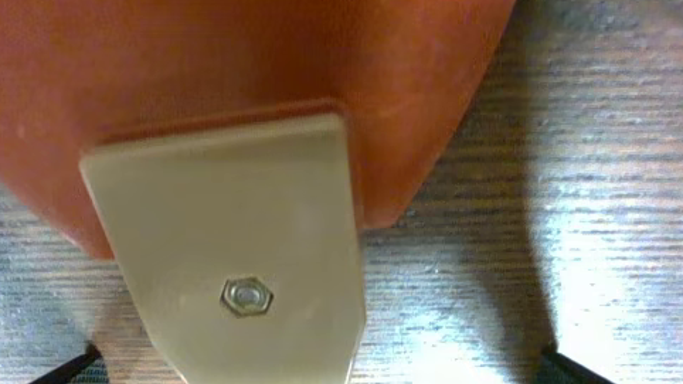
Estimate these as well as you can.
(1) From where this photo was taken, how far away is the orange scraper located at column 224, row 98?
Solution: 6.0 cm
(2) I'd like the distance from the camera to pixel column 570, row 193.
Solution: 8.0 cm
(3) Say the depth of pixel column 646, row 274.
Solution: 8.8 cm
